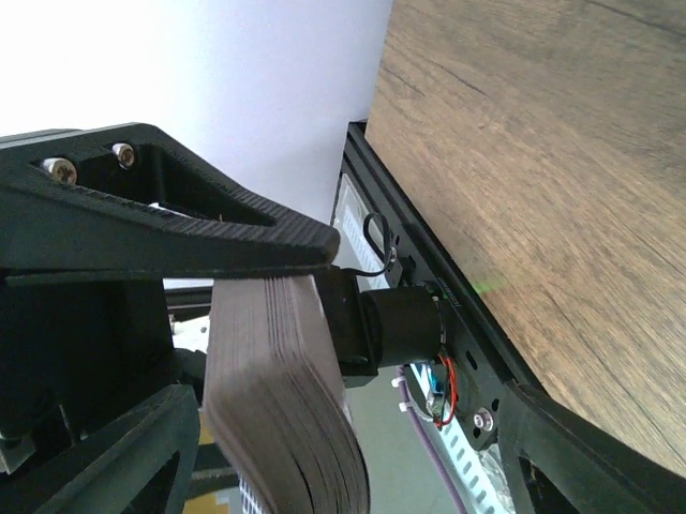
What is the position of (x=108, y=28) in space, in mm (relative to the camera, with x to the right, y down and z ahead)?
(-228, -225, 407)

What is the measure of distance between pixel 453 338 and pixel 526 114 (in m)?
0.166

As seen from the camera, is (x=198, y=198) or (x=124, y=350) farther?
(x=124, y=350)

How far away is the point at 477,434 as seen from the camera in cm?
30.5

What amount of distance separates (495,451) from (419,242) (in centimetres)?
17.6

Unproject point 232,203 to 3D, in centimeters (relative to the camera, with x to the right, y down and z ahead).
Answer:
(-2.9, -1.4, 11.0)

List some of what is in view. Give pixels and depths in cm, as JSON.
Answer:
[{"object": "deck", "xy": [284, 407], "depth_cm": 6.3}]

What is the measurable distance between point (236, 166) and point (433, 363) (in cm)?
35.8

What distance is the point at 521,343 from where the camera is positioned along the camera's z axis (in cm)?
26.7

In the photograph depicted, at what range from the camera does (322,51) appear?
0.479 metres

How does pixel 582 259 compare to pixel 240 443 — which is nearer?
pixel 240 443

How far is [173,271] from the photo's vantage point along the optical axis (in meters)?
0.087

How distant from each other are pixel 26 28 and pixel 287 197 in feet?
1.083

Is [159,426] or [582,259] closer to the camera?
[159,426]

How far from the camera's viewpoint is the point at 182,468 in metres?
0.086

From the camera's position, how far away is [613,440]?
0.064 meters

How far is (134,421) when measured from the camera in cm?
7.2

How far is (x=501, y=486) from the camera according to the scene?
28.9 centimetres
